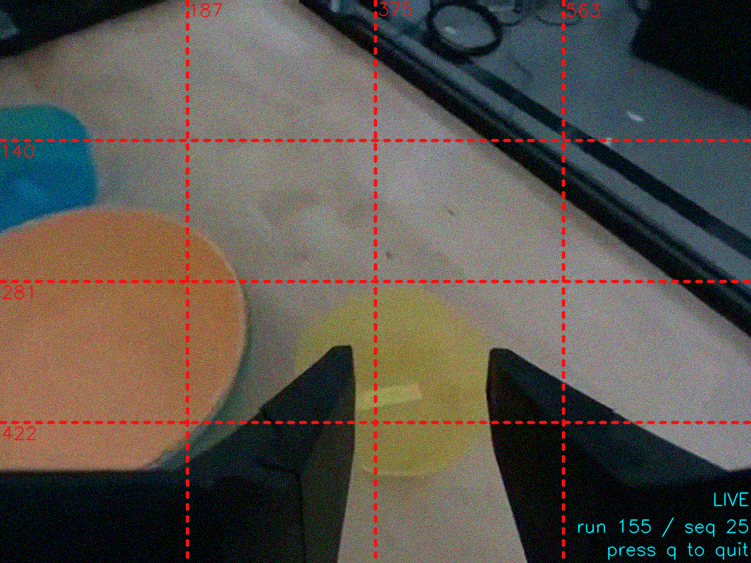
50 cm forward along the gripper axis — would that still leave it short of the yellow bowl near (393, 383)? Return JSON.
{"answer": false}
